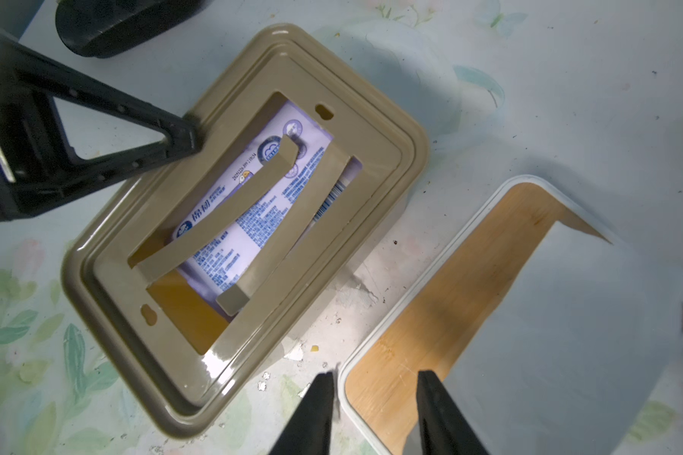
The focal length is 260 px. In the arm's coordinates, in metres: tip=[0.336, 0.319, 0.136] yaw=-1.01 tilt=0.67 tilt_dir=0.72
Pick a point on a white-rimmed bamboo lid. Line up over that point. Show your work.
White-rimmed bamboo lid: at (454, 284)
Going straight down, the gripper lands at: (381, 346)
Offset right in the image ~ 0.044 m
Offset up in the image ~ 0.035 m
Image right, in the arm's axes = (cos(yaw), sin(yaw)) = (cos(-1.01), sin(-1.01)) = (0.532, -0.847)
Image up, in the arm's axes = (-sin(yaw), cos(yaw)) = (0.847, 0.532)
Move = offset right * image right + offset up * image up = 0.044 * (0.532, -0.847) + 0.035 * (0.847, 0.532) = (0.053, -0.019) m
Goal = tip + move = (0.336, 0.319) + (0.053, -0.019) = (0.389, 0.300) m
Distance to move = sqrt(0.053**2 + (-0.019)**2) = 0.056 m
Lined up before the move (within 0.02 m)? 0.056 >= 0.02, so no
